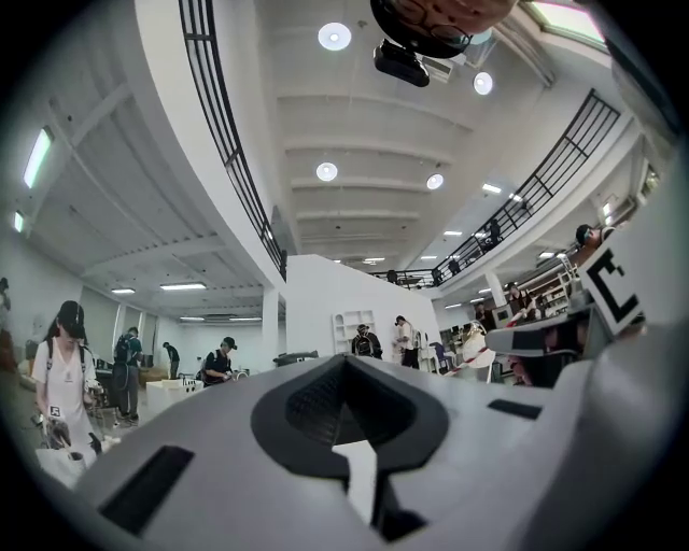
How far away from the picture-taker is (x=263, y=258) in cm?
267.1

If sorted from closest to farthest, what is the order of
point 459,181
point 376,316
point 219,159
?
point 219,159 → point 376,316 → point 459,181

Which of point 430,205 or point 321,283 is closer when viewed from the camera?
point 321,283

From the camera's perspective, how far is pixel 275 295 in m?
3.231

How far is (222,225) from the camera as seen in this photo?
148.4 cm

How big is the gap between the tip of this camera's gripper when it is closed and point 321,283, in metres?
4.258

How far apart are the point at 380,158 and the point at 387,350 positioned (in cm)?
589.9

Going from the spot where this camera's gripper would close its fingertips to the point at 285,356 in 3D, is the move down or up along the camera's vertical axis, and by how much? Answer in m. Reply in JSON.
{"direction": "down", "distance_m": 1.264}

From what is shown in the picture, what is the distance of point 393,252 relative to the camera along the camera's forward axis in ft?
32.670

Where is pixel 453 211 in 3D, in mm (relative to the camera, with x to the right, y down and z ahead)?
(4440, -2532, 5541)

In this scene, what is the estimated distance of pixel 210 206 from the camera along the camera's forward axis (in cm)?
123.3

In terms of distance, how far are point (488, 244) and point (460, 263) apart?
2270 mm

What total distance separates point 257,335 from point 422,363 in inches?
224.16

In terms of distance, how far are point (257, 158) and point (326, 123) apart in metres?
2.258

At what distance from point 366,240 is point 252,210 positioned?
676.9cm

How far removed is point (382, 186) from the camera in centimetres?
565.0

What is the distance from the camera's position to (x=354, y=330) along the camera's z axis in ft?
12.421

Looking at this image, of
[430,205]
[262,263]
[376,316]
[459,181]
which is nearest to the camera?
[262,263]

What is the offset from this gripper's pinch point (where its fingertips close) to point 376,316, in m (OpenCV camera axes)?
(0.851, 1.044, 3.955)

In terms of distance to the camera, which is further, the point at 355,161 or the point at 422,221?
the point at 422,221

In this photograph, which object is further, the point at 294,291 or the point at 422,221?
the point at 422,221

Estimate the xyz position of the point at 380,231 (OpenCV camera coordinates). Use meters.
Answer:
(1.955, -2.216, 8.169)

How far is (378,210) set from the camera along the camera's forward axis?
697.0 centimetres

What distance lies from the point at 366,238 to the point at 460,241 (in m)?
5.663

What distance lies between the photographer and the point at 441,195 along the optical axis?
5.814m

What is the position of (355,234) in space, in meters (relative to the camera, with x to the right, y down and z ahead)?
(0.657, -2.067, 8.123)

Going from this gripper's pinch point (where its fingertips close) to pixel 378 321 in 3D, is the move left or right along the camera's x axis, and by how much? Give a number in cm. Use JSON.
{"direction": "right", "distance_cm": 90.1}
